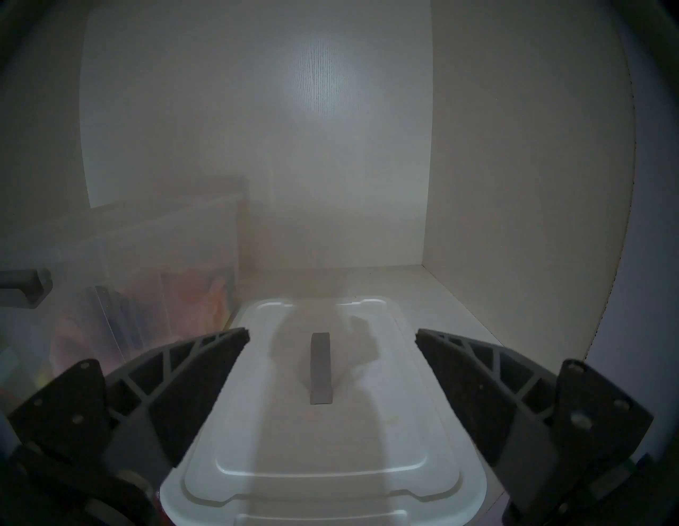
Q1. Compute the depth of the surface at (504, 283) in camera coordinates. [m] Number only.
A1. 0.39

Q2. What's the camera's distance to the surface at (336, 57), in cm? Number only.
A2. 56

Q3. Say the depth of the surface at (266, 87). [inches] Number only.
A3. 23

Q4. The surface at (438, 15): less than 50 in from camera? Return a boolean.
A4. True

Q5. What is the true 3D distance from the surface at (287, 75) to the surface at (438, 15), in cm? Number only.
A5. 39

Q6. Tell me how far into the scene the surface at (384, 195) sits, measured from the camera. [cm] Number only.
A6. 68

